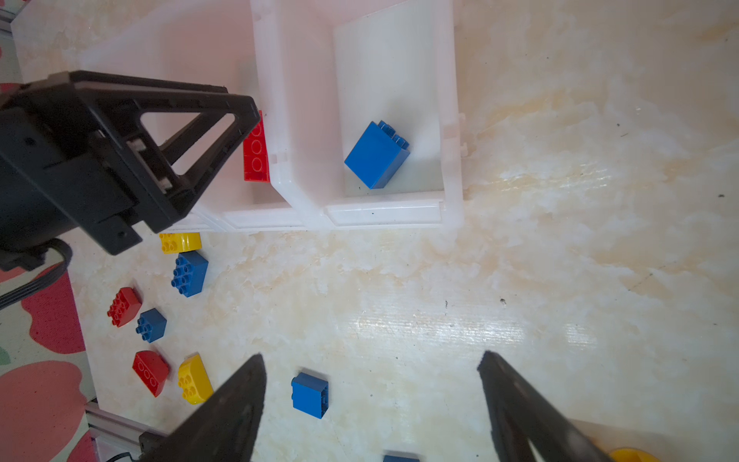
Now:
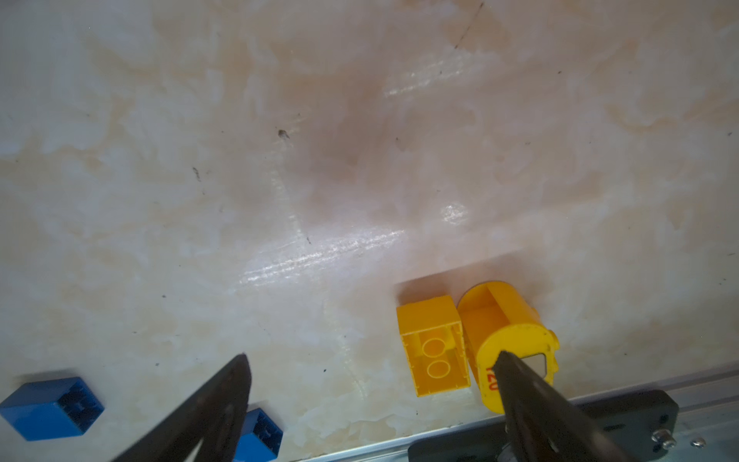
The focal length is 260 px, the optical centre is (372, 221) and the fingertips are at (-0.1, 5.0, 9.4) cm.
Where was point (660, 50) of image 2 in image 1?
out of view
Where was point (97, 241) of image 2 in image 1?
[379, 317]
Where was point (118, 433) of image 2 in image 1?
[325, 427]
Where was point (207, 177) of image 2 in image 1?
[451, 307]
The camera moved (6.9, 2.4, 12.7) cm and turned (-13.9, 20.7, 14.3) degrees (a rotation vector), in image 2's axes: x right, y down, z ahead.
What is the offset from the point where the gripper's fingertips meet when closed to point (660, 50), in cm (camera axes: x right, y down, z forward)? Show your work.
In image 1: out of view, so can't triangulate
Depth ≈ 10.8 cm
Right of the camera ≈ 12.0 cm
Down from the camera ≈ -6.7 cm
Offset = (right, down, depth) − fingertips = (12.0, -6.7, 10.8) − (-0.1, 5.0, 9.4) = (12.1, -11.7, 1.4) cm
Would closing now pinch that exact spot? no
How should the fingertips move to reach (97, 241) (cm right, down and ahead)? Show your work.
In image 1: (379, 317)
Lens distortion: small
Corrected for the turn = (379, 317) rotated by (13.9, -20.7, -14.3) degrees = (301, 260)
Disparity in x = 301 − 97 = 204 px
Pixels from centre = 301 − 372 = -71 px
Depth = (focal length × move right − pixels from centre × move ahead) ÷ disparity = (260 × 6.9 − (-71) × 12.7) ÷ 204 = (1794 − (-901.7)) ÷ 204 = 2695.7 ÷ 204 = 13.2 cm
Right of the camera = (x − centre x) × depth ÷ focal length = (97 − 372) × 13.2 ÷ 260 = -14.0 cm
Down from the camera = (y − centre y) × depth ÷ focal length = (241 − 221) × 13.2 ÷ 260 = 1.0 cm
Offset = (right, down, depth) − fingertips = (-14.0, 1.0, 13.2) − (-0.1, 5.0, 9.4) = (-13.9, -4.0, 3.8) cm
Would closing now pinch that exact spot? no
